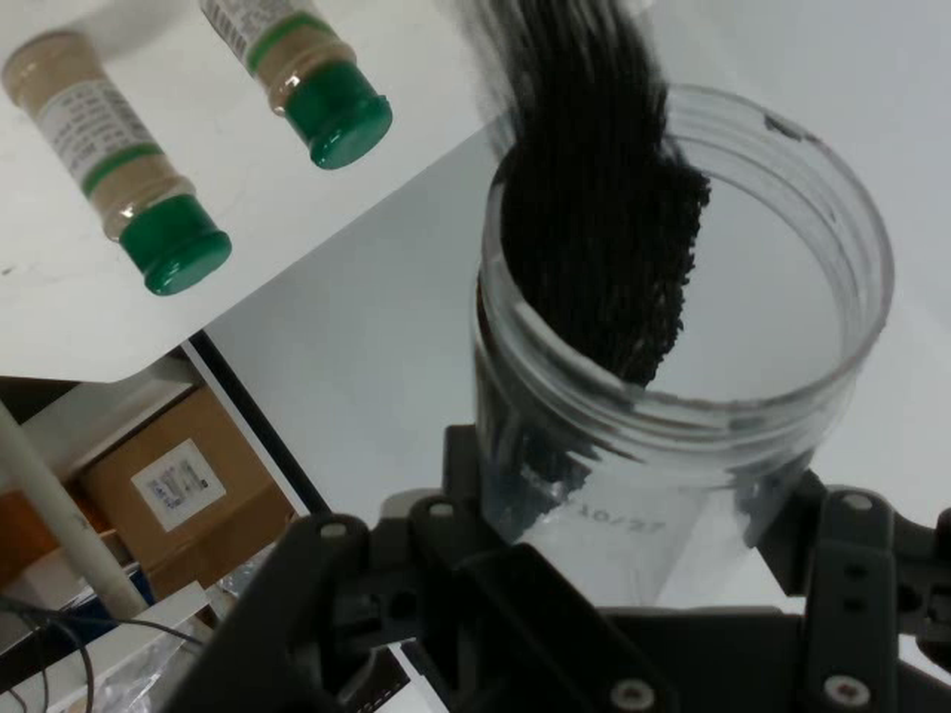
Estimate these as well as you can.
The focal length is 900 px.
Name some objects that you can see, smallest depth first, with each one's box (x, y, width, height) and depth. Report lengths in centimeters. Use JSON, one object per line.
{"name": "green-capped spice bottle", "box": [199, 0, 193, 169], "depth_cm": 32.6}
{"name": "green-capped spice bottle", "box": [3, 33, 229, 263], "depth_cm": 33.4}
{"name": "brown cardboard box", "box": [80, 388, 213, 211], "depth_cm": 124.4}

